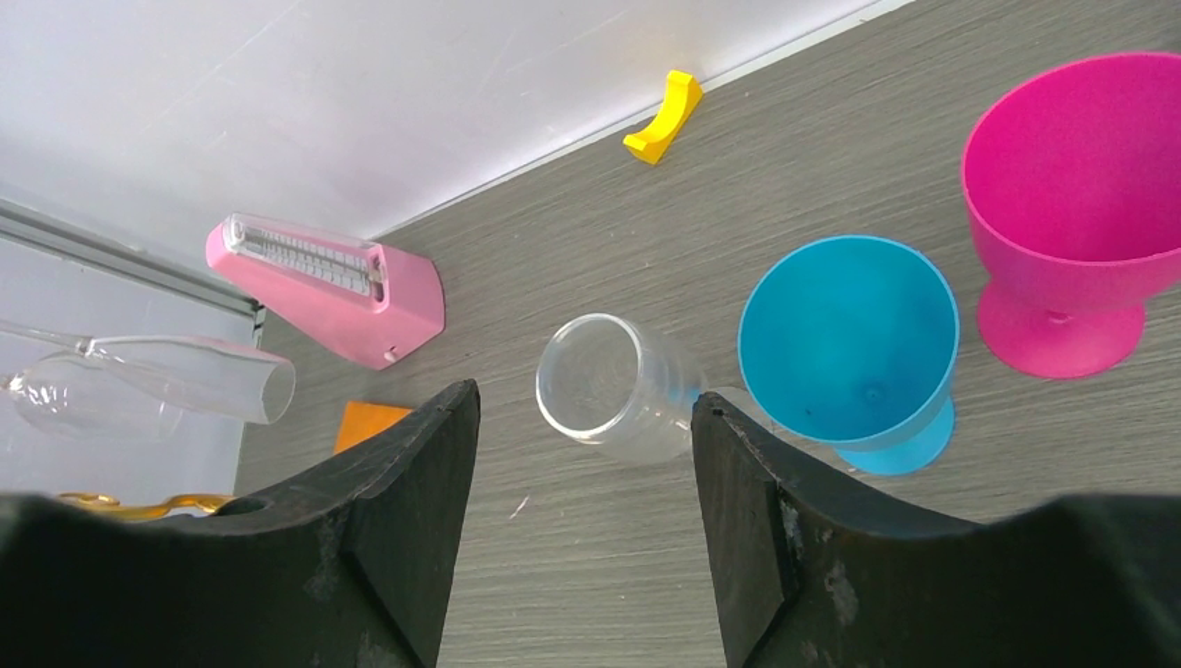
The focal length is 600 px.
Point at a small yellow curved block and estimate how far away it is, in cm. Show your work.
Position in the image: (645, 142)
Endpoints: (637, 156), (692, 77)
Size in pixels = sqrt((692 - 637)**2 + (156 - 77)**2) = 96 px
Real size ~ 7.9 cm
Distance from the camera = focal length * real size / size in pixels = 600 * 7.9 / 96 = 49.4 cm
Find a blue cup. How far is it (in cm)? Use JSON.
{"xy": [850, 316], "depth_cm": 29.3}
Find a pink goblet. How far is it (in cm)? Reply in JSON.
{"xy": [1071, 152], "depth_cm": 25.0}
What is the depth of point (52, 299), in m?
0.67
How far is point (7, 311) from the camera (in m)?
0.64
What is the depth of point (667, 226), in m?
0.50
